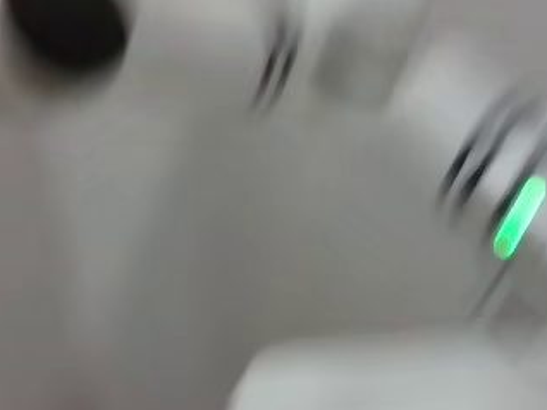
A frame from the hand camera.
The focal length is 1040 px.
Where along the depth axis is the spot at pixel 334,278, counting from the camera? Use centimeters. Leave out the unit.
174.3
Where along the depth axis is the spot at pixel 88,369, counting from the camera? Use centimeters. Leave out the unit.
181.8
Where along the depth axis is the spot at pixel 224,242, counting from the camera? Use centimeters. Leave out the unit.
173.8
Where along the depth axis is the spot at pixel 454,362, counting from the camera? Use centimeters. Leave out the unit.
75.1
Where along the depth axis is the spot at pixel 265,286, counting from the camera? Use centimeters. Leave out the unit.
175.9
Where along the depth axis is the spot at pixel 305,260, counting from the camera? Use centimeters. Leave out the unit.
173.6
